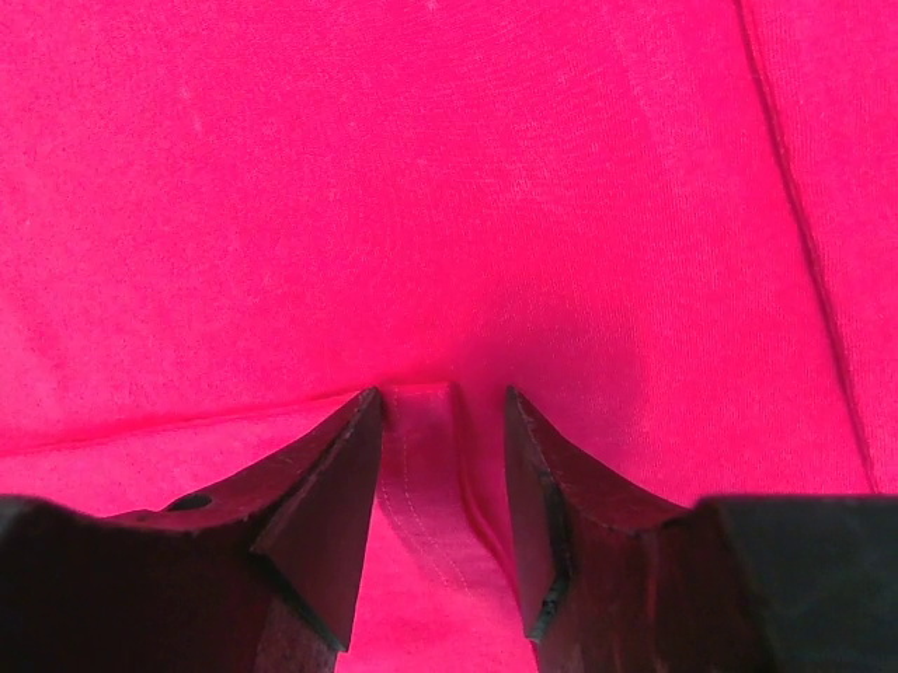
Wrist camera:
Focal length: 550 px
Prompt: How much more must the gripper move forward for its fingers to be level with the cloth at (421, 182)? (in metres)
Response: Around 0.027 m to go.

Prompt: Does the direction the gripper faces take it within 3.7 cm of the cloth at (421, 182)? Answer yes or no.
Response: no

